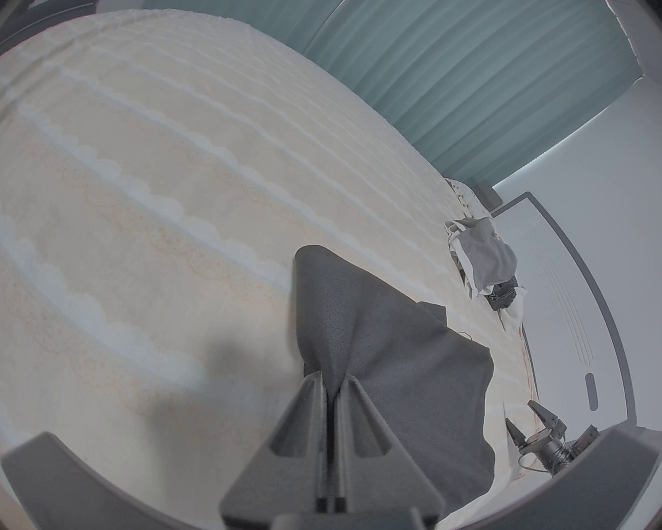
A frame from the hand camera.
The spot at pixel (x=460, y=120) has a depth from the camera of 1093 mm.
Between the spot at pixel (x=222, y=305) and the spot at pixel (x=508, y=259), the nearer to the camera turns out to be the spot at pixel (x=222, y=305).
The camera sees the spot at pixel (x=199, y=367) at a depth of 82 mm.
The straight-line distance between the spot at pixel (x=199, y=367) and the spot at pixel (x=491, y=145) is 1899 mm.
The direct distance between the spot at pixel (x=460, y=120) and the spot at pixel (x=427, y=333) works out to 1618 mm.
